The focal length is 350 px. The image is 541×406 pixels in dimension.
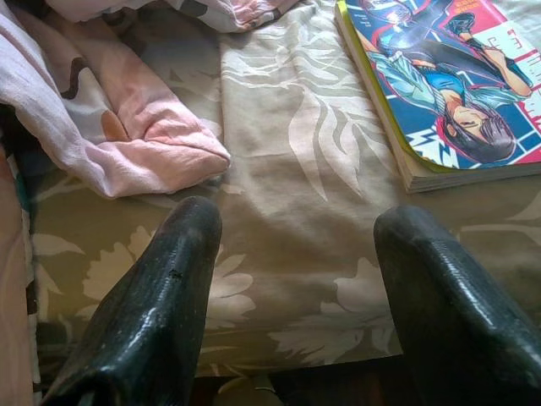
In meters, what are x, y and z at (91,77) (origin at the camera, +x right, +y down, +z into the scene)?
(-0.119, -0.083, 0.224)

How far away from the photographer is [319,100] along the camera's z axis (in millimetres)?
251

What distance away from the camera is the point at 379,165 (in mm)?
223

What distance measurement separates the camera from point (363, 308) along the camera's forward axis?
218mm

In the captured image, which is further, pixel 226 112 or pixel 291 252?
pixel 226 112

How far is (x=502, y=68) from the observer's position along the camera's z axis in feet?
0.872

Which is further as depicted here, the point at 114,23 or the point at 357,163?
the point at 114,23

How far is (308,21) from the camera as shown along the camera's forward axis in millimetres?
310

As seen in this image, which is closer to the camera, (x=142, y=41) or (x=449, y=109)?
(x=449, y=109)

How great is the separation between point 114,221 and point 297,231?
11.0 centimetres

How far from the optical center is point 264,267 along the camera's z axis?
0.211 metres

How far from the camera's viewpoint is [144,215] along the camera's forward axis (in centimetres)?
20.5

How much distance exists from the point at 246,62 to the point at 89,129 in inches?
5.22

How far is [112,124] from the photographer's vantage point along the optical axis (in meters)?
0.213

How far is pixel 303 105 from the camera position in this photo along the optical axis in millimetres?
248

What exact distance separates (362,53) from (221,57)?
11.3cm

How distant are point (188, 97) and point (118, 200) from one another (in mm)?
96

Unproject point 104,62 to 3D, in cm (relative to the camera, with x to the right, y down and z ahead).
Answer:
(-11.6, -9.7, 23.5)

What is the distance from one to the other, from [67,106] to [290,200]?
0.493 feet

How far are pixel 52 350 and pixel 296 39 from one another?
0.971ft

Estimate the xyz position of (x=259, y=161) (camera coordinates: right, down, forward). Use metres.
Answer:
(-0.008, -0.026, 0.222)

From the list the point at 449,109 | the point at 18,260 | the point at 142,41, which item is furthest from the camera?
the point at 142,41

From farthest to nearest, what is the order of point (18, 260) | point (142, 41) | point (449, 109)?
point (142, 41), point (449, 109), point (18, 260)
